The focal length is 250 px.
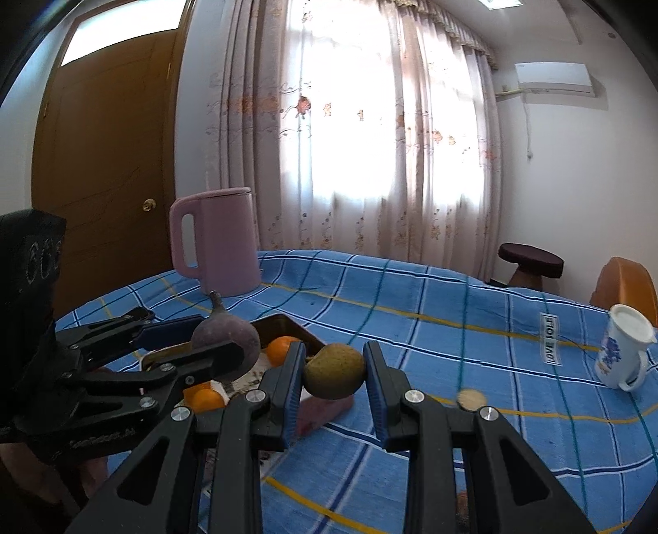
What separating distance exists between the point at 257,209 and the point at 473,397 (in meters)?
1.095

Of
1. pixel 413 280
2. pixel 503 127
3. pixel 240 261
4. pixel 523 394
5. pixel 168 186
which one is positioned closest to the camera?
pixel 523 394

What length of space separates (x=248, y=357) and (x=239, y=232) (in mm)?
374

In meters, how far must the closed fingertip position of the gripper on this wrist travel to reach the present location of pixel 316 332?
0.237

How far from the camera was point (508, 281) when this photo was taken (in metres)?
2.007

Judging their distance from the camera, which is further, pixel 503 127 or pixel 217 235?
pixel 503 127

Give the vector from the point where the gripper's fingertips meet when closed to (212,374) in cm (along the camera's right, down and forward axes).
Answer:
(-6.3, 1.1, -1.4)

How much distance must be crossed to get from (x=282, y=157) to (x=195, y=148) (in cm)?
40.2

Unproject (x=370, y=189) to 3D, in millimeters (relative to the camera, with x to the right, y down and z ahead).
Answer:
(212, -514, 1315)

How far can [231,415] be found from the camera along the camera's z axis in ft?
0.220

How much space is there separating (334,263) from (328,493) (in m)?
0.413

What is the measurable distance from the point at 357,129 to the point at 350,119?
64mm

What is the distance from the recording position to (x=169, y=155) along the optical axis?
0.853 meters

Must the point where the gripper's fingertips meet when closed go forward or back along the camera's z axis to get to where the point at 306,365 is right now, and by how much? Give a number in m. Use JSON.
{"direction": "back", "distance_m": 0.021}

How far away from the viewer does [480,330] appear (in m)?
0.336

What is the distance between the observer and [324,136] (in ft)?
3.530

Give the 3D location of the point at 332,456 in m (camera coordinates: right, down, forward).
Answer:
(0.001, 0.148, 0.178)

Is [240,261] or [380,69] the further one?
[380,69]

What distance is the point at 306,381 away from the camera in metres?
0.104

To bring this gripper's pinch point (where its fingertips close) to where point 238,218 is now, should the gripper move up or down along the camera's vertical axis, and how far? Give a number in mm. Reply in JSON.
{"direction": "up", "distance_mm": 162}

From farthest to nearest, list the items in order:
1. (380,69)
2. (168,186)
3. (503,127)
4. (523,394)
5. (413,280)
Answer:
1. (503,127)
2. (380,69)
3. (168,186)
4. (413,280)
5. (523,394)

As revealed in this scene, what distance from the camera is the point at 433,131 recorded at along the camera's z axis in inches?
54.19

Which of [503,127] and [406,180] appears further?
[503,127]

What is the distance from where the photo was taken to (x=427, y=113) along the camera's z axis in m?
1.269

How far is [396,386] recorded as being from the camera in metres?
0.084

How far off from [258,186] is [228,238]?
0.684 m

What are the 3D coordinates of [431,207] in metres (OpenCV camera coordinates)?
(0.671, -0.509, 1.552)
